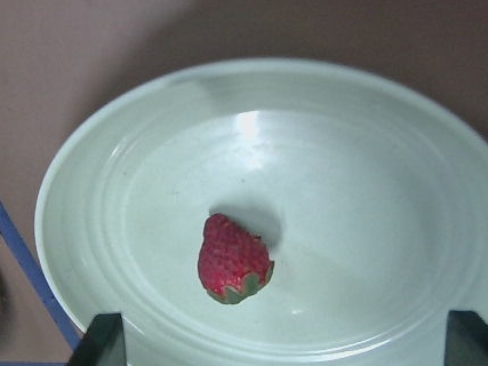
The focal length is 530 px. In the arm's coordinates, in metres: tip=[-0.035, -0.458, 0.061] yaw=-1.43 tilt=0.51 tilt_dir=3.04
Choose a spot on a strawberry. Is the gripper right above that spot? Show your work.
Strawberry: pixel (234, 264)
Where the gripper would land: (297, 190)
Error right in the image ≈ -0.023 m
Error up in the image ≈ -0.026 m
Image right, in the arm's axes = (cos(yaw), sin(yaw)) = (cos(-1.43), sin(-1.43)) = (0.140, -0.990)
Image up, in the arm's axes = (-sin(yaw), cos(yaw)) = (0.990, 0.140)
Move = error right * image right + error up * image up = -0.023 * (0.140, -0.990) + (-0.026) * (0.990, 0.140) = (-0.029, 0.019) m
New position = tip + move = (-0.035, -0.458) + (-0.029, 0.019) = (-0.064, -0.439) m
Length of the move = sqrt((-0.029)^2 + 0.019^2) = 0.035 m
Lined up (within 0.02 m)? 0.035 >= 0.02, so no
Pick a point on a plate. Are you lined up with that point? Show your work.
Plate: pixel (390, 216)
Where the gripper would land: (297, 190)
Error right in the image ≈ 0.037 m
Error up in the image ≈ -0.010 m
Image right, in the arm's axes = (cos(yaw), sin(yaw)) = (cos(-1.43), sin(-1.43)) = (0.140, -0.990)
Image up, in the arm's axes = (-sin(yaw), cos(yaw)) = (0.990, 0.140)
Move = error right * image right + error up * image up = 0.037 * (0.140, -0.990) + (-0.010) * (0.990, 0.140) = (-0.005, -0.038) m
New position = tip + move = (-0.035, -0.458) + (-0.005, -0.038) = (-0.040, -0.496) m
Length of the move = sqrt((-0.005)^2 + (-0.038)^2) = 0.038 m
Lined up (within 0.02 m)? 0.038 >= 0.02, so no
